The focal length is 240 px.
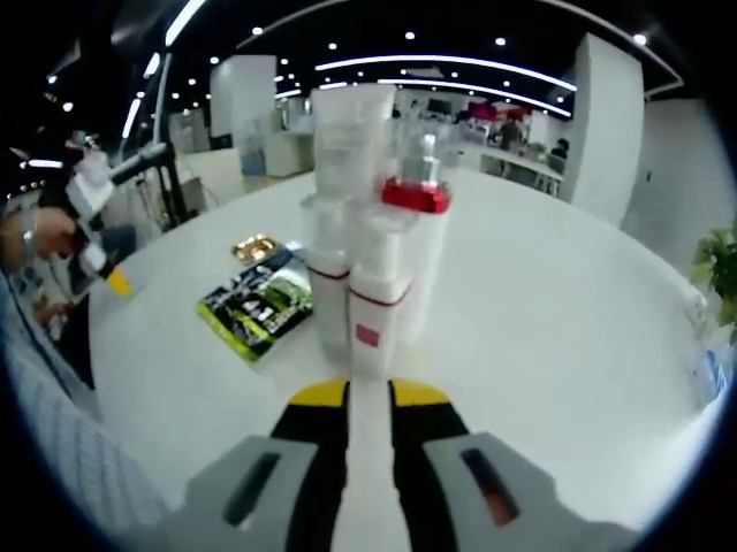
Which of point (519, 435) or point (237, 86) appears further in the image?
point (237, 86)

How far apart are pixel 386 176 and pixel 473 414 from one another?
0.17 m

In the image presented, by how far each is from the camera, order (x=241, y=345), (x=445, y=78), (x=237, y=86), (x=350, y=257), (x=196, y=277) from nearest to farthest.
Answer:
(x=350, y=257) → (x=241, y=345) → (x=196, y=277) → (x=237, y=86) → (x=445, y=78)

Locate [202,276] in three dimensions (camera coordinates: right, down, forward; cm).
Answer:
(-22.0, 0.4, 26.2)

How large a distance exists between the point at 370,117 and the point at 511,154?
10.095 ft

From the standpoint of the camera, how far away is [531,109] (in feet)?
10.67

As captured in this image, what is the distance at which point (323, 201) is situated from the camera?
132mm

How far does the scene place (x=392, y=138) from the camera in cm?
11.5

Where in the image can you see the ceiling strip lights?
[460,59]

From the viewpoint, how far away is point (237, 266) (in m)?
0.28

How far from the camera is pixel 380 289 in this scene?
0.386 feet

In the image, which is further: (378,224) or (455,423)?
(378,224)

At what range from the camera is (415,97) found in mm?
4161

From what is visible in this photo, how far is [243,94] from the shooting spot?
2.76 m

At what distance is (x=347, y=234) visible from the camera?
12.9cm

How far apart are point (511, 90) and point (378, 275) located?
5.66m

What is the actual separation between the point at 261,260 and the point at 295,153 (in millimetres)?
3592

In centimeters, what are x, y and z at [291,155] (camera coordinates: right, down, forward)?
(-117.9, -177.7, 320.7)
